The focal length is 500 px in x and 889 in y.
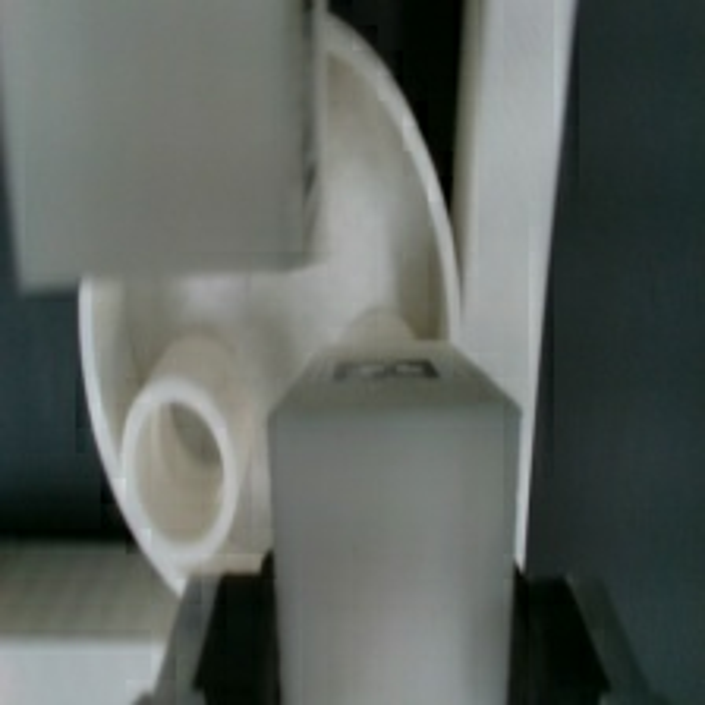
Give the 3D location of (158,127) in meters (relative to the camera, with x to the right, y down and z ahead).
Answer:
(-0.027, -0.017, 0.067)

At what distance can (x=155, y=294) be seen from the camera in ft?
0.51

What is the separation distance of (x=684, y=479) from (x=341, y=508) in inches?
6.09

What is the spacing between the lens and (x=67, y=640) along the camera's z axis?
0.508 feet

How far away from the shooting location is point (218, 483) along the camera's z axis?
162 millimetres

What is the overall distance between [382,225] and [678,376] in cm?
10.5

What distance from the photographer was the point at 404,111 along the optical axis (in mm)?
122

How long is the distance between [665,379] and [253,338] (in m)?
0.14

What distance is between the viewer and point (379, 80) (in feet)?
0.40

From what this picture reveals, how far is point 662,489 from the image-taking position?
17.5cm

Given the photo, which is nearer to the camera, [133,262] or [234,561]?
[133,262]

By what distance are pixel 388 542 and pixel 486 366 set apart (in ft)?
0.23

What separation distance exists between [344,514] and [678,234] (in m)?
0.14

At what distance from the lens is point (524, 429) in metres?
0.14

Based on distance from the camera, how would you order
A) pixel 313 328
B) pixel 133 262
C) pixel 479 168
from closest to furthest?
pixel 133 262
pixel 479 168
pixel 313 328

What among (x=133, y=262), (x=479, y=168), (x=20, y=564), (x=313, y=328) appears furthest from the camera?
(x=20, y=564)

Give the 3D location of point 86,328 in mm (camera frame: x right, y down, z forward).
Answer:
(-74, -3, 136)

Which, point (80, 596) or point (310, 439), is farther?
point (80, 596)

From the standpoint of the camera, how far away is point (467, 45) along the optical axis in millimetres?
128

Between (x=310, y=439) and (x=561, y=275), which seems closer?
(x=310, y=439)

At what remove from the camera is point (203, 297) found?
0.15 metres

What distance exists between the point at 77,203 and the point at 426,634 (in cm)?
6.1

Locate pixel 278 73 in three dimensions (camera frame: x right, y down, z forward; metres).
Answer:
(-0.010, -0.020, 0.066)
